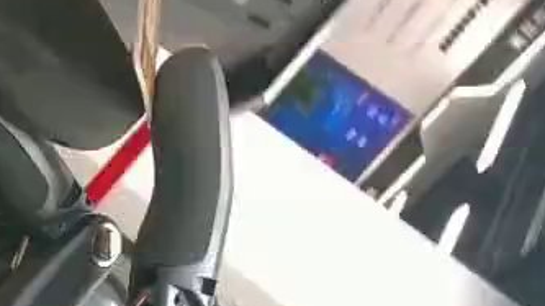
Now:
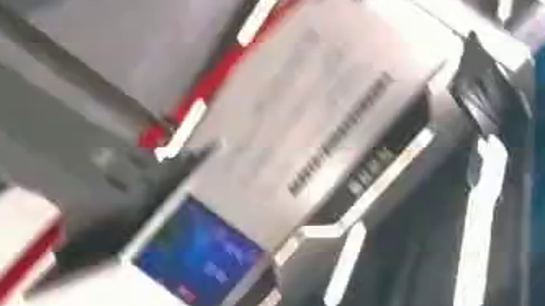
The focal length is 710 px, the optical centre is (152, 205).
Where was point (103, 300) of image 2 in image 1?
[241, 163]
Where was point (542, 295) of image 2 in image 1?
out of view
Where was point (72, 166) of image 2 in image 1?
[211, 5]
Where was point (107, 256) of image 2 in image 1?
[250, 96]
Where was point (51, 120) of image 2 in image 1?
out of view
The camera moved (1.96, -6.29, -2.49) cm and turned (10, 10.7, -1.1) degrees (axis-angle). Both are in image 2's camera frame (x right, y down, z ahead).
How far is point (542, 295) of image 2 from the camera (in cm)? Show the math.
In image 1: out of view, so can't triangulate
Estimated depth ~ 287.2 cm
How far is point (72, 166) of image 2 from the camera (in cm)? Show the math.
In image 1: (211, 5)
Lens distortion: small
With the camera's turn undone = (211, 5) rotated by (-10, -10.7, 1.1) degrees = (80, 134)
Shift in y = 134 - 166 = -32 px
Pixels from centre = 134 - 205 = -71 px
Depth = (focal length * move down - pixels from centre * move ahead) / shift = (710 * (-6.29) - (-71) * (-2.49)) / (-32) = (-4465.9 - 176.79) / (-32) = -4642.69 / (-32) = 145.1 cm
